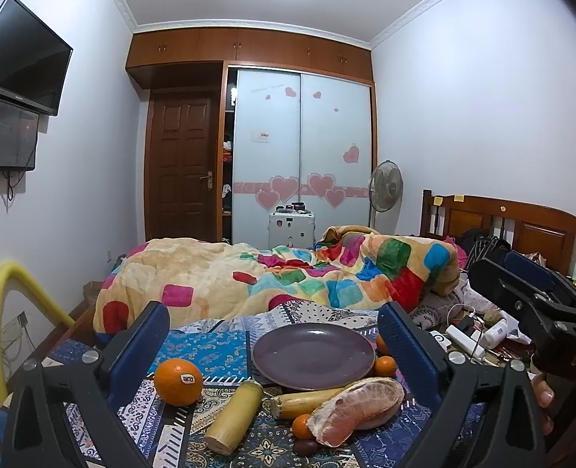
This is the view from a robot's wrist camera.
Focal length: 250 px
Prompt: Give the depth of point <135, 119> relative to the camera. Measure in metres. A rough figure will do. Just the number.
Response: 2.2

Prompt: Give the depth of point <177, 246> relative to the camera. Measure in metres. A rough figure will do. Just the number.
Response: 0.9

Prompt: Give the depth of point <345, 78> relative to the camera. Measure in metres. A rough figure will do. Just the number.
Response: 2.2

Prompt: Give the depth of point <479, 196> relative to the camera. Measure in metres. A rough figure will do. Just the number.
Response: 1.2

Prompt: Give the depth of point <403, 297> relative to the camera. Measure in metres. A rough figure will do. Just the number.
Response: 0.7

Prompt: Give the depth of point <251, 419> relative to the camera. Measure in metres. A rough figure will do. Just the number.
Response: 0.2

